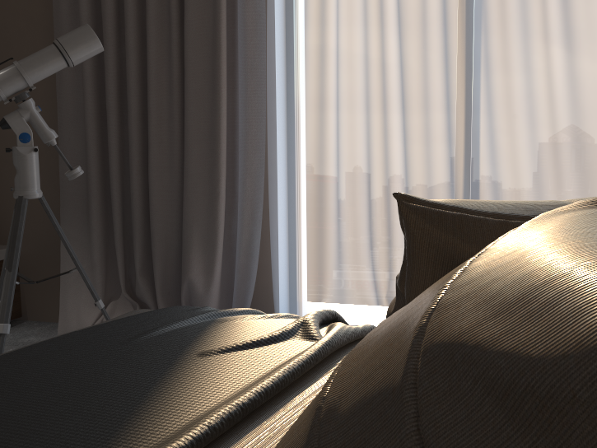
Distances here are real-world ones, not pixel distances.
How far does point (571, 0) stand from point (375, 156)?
103 cm

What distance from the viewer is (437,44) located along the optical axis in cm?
306

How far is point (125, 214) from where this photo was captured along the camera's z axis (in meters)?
3.51

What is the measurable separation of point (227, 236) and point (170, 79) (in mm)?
747

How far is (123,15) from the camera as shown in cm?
342

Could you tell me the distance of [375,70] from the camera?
10.0 feet

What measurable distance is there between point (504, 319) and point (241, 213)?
292 cm

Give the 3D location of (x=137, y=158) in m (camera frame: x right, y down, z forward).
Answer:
(-0.72, -0.30, 3.38)

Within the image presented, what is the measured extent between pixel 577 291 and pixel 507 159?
2.75 m

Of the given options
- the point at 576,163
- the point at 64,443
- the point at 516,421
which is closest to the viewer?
the point at 516,421

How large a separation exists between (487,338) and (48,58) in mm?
2778

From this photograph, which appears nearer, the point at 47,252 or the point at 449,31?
the point at 449,31

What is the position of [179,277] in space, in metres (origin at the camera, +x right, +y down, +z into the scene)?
(-0.53, 0.24, 3.39)

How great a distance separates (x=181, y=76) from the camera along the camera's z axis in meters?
3.30

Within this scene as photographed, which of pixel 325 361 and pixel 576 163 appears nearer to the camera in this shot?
pixel 325 361

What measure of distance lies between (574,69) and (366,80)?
0.88 m

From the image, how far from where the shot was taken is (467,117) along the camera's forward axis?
300 centimetres

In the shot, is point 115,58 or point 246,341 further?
point 115,58

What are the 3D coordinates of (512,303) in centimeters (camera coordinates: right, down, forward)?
(12, 4, 39)

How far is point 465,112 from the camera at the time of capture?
2.99 metres

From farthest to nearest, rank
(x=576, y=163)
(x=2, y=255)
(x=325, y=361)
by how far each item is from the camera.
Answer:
(x=2, y=255) → (x=576, y=163) → (x=325, y=361)

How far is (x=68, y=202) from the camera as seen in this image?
3.58m

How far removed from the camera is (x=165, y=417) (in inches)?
42.9
